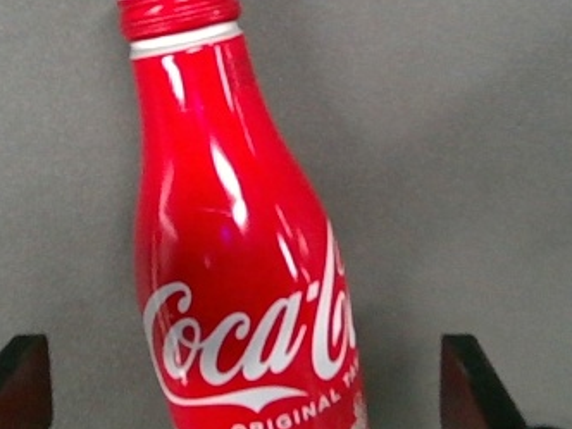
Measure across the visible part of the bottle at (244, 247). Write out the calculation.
Actual size ≈ 4.6 cm
Endpoints: (134, 268), (331, 232)
Size in the image = √((331 - 134)² + (268 - 232)²) = 200 px
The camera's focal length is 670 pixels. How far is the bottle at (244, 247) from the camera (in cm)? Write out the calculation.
Depth = focal length · actual size / size in the image = 670 · 4.6 / 200 = 15.4 cm
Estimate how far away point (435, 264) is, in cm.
20.2
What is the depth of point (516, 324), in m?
0.208
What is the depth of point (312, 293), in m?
0.147
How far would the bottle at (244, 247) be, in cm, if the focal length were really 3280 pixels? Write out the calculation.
Depth = focal length · actual size / size in the image = 3280 · 4.6 / 200 = 75.4 cm
